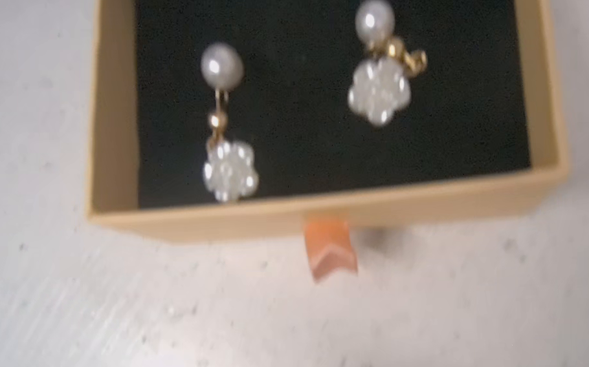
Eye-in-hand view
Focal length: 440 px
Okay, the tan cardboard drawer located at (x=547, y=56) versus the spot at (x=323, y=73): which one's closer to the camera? the tan cardboard drawer located at (x=547, y=56)
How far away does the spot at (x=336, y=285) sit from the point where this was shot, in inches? 4.1 in
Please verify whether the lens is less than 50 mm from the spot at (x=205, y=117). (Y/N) N
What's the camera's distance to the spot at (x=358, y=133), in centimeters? 10.0 cm
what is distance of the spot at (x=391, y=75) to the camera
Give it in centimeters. 10.0 cm
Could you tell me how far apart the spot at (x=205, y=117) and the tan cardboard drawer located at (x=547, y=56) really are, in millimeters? 74 mm
